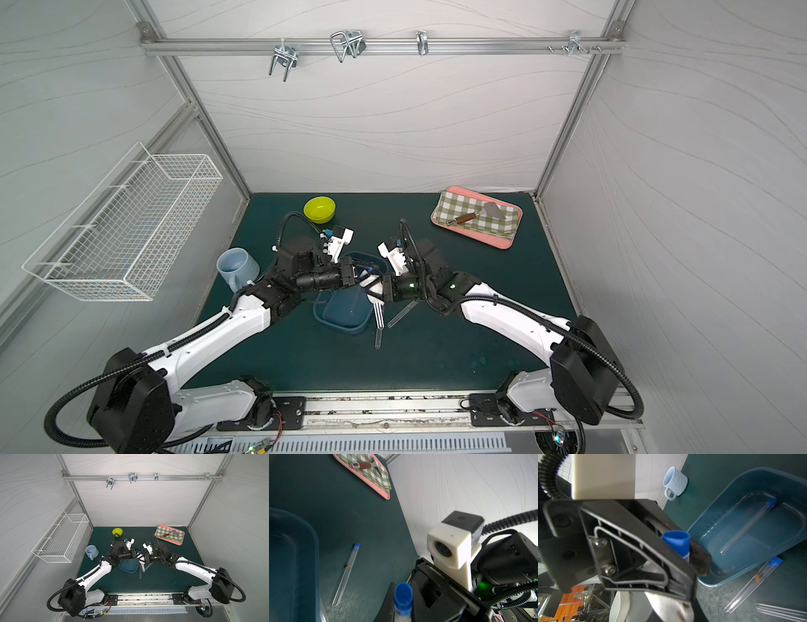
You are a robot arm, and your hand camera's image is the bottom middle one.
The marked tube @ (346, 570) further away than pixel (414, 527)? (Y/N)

N

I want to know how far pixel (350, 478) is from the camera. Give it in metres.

0.354 m

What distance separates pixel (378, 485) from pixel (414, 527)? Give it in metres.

0.363 m

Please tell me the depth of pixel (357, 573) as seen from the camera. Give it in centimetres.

28.4 cm

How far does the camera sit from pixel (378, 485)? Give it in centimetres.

48.2 cm

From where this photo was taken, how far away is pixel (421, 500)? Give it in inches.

25.7 in

